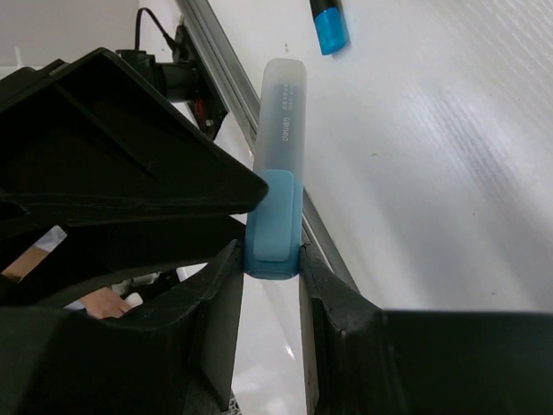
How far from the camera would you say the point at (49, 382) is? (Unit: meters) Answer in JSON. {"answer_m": 0.033}
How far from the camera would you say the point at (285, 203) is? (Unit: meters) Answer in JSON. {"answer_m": 0.145}
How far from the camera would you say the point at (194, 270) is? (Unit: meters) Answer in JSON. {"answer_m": 0.840}
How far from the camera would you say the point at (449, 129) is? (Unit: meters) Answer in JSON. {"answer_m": 0.252}
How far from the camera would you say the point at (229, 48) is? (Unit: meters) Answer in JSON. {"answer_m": 0.485}
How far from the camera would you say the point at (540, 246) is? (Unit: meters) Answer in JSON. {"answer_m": 0.220}
